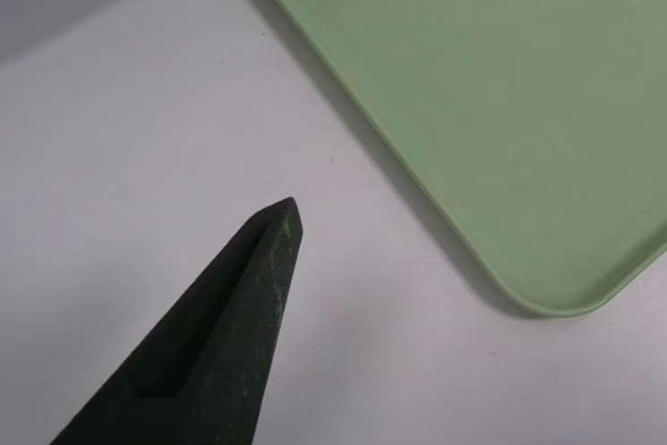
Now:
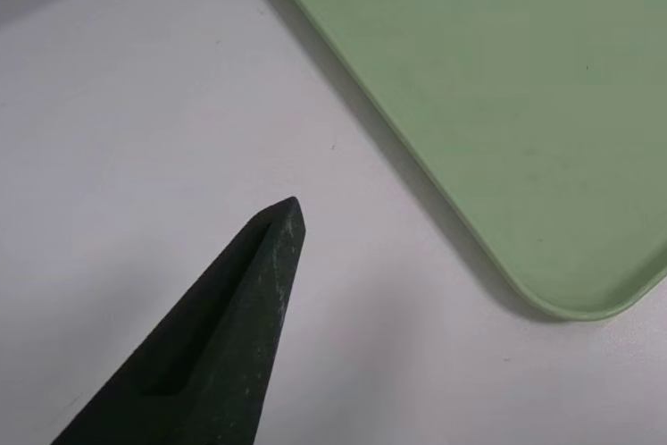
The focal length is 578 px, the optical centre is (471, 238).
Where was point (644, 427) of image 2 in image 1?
[621, 419]
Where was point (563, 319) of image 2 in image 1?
[544, 316]
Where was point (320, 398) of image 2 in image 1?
[309, 395]
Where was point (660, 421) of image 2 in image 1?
[636, 413]
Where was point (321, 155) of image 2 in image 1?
[308, 162]
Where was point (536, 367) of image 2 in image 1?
[516, 363]
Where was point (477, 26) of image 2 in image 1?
[457, 36]
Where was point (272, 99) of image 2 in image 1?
[261, 109]
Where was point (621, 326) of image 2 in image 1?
[598, 323]
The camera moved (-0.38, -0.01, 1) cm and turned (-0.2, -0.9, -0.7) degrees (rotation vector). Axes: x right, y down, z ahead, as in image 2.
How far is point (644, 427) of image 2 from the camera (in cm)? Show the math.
Match in image 1: (621, 419)
Lens distortion: small
With the camera's turn undone = (621, 419) rotated by (0.2, 0.9, 0.7) degrees = (628, 419)
Disparity in x = 628 − 644 = -16 px
Pixels from centre = 628 − 471 = 157 px
Depth = (focal length × move right − pixels from centre × move ahead) / disparity = (578 × (-0.38) − 157 × 1) / (-16) = (-219.64 − 157) / (-16) = -376.64 / (-16) = 23.5 cm
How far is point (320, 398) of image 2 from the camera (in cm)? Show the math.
Match in image 1: (309, 395)
Lens distortion: small
With the camera's turn undone = (309, 395) rotated by (0.2, 0.9, 0.7) degrees = (317, 390)
Disparity in y = 390 − 398 = -8 px, too small to triangulate
Estimated depth ≈ 20.7 cm
